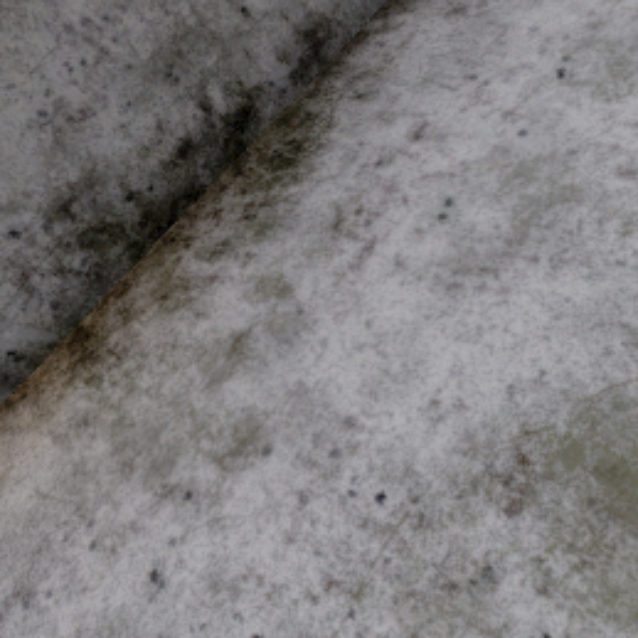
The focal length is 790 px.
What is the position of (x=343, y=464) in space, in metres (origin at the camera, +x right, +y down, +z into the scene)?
(0.05, 0.24, 1.40)

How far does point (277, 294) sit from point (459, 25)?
36.7 inches

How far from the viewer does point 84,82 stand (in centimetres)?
201

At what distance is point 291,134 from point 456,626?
58.1 inches

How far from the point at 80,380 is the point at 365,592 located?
1067mm

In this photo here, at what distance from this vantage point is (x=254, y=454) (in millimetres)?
1537

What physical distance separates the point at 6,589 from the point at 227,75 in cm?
136

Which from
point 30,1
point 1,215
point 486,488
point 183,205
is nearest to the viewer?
point 486,488

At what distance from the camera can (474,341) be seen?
1.39 meters

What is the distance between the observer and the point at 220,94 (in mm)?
2213

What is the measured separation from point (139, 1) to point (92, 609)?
4.63 ft

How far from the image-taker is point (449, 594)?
45.2 inches

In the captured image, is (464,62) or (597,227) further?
(464,62)

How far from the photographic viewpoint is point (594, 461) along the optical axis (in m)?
1.13

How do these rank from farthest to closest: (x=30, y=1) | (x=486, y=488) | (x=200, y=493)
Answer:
(x=30, y=1)
(x=200, y=493)
(x=486, y=488)

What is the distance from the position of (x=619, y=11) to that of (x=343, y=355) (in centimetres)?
104

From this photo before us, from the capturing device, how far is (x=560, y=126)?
159 centimetres

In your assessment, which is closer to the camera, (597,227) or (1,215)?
(597,227)

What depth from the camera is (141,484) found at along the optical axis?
1.67 metres

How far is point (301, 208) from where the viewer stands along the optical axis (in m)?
1.96

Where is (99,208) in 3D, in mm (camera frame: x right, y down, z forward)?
(-565, -306, 2138)

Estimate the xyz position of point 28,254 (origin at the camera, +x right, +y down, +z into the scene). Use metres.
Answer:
(-0.72, -0.18, 2.08)

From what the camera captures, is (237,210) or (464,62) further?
(237,210)
